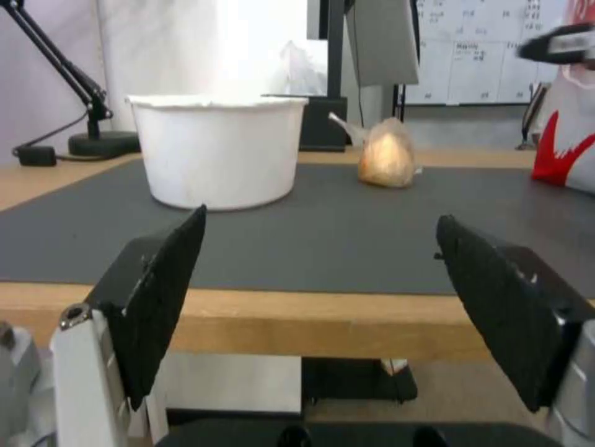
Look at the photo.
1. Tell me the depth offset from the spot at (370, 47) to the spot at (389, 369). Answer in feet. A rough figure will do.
-2 ft.
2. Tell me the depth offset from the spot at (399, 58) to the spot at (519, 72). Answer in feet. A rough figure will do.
3 ft.
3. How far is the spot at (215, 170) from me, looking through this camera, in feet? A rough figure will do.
1 ft.
